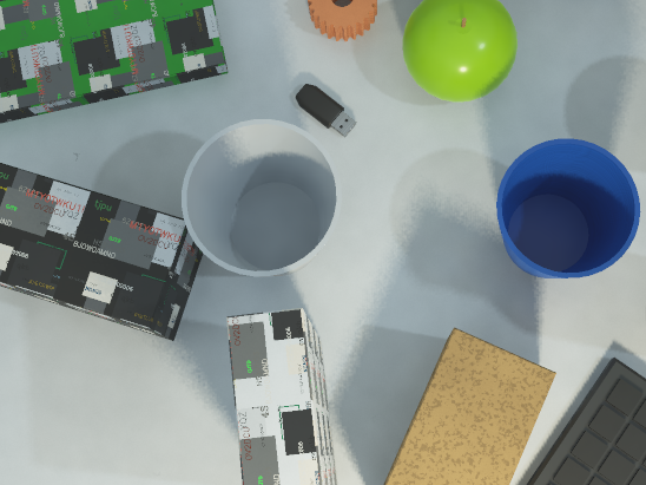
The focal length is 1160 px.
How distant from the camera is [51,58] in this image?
0.750 metres

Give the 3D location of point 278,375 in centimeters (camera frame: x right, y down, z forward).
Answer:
(-2.1, 6.2, 54.2)

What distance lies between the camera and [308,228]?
73.7 cm

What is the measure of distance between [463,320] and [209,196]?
177 mm

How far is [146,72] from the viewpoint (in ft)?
2.446

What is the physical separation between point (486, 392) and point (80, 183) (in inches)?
11.67

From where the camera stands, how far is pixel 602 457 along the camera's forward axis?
693 millimetres

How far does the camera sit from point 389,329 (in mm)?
727

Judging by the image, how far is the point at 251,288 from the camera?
73.6 centimetres

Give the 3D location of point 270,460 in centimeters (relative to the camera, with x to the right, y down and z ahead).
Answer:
(-2.4, 10.0, 53.5)

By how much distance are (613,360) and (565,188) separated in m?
0.109

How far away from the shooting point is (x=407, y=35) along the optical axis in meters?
0.711

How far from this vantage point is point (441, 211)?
73.8 cm

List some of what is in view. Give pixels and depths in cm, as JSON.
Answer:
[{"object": "box", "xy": [281, 407], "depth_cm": 53.9}, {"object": "USB stick", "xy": [324, 109], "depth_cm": 74.5}]
